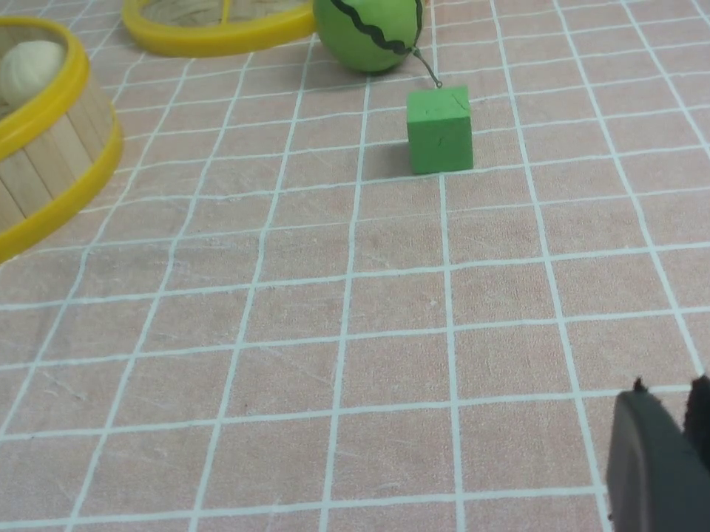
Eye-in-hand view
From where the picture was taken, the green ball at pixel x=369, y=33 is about 45 centimeters away.
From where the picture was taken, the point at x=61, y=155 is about 42 centimeters away.
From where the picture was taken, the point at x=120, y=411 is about 31 centimeters away.
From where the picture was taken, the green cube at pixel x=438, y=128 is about 38 centimeters away.
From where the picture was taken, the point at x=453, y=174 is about 39 centimeters away.
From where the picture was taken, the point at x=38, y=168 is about 41 centimeters away.
